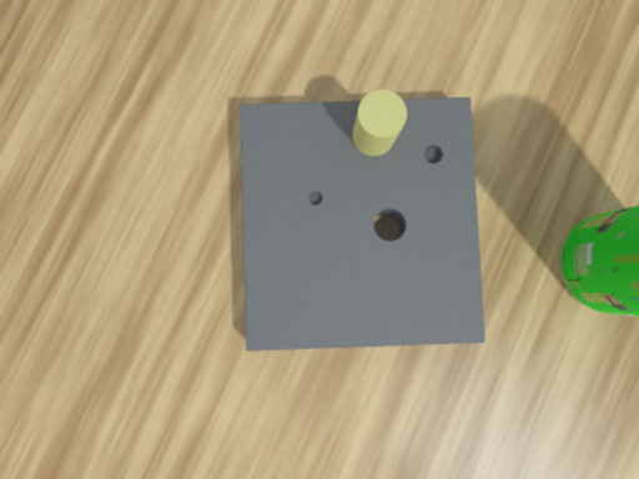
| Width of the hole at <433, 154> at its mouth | 0.9 centimeters |
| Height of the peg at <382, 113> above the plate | 3.5 centimeters |
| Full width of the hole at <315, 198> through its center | 0.7 centimeters |
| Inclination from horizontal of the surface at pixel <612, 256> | 90 degrees |
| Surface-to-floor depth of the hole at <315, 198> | 0.4 centimeters |
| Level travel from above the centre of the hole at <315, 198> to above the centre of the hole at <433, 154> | 6.3 centimeters |
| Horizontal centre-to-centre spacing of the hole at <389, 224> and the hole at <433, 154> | 4.2 centimeters |
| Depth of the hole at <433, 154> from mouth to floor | 0.6 centimeters |
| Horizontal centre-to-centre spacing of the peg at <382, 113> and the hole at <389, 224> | 4.6 centimeters |
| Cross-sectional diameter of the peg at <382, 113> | 2.1 centimeters |
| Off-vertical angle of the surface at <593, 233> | 0 degrees |
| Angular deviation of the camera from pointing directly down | 5 degrees |
